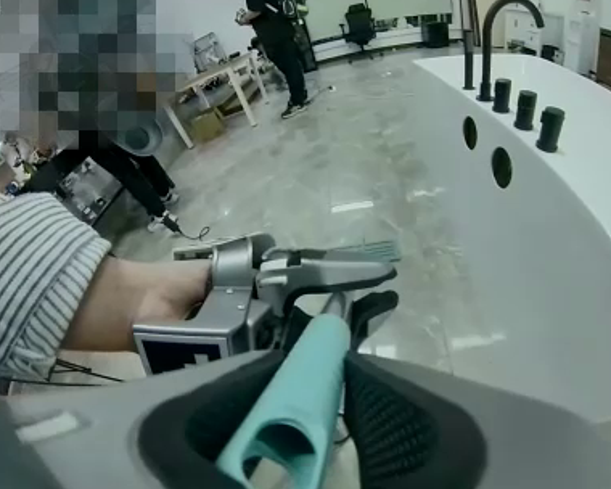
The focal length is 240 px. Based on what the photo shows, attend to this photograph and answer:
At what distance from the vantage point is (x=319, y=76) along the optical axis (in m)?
3.453

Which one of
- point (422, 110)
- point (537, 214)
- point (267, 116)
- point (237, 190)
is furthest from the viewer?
point (267, 116)

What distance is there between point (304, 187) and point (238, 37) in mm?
4407

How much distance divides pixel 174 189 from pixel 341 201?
1.678 meters

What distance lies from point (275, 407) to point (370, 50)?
18.458 ft

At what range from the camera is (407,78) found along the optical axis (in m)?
2.485

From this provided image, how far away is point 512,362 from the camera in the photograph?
1.694 ft

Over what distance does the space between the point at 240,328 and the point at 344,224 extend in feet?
3.600

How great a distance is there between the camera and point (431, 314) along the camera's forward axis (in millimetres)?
778

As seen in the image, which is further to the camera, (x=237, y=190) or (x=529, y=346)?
(x=237, y=190)

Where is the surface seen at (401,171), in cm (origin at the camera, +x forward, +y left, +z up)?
(132.6, -56.1, 42.8)

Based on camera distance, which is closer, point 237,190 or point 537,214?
point 537,214

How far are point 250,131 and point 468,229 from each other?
242.5cm

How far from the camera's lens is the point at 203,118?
8.687 feet

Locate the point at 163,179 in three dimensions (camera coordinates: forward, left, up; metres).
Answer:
(1.904, 1.238, 0.553)

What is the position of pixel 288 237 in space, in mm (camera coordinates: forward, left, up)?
(1249, 87, 37)

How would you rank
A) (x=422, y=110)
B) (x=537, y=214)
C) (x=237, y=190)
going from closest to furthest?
1. (x=537, y=214)
2. (x=422, y=110)
3. (x=237, y=190)

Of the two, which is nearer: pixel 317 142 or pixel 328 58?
pixel 317 142

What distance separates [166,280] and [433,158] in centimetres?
124.7

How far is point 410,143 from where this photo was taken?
4.871 feet

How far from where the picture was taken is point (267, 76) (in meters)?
3.584

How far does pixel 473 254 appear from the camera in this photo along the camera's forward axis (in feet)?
2.538

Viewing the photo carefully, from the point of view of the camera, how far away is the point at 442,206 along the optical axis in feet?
3.426
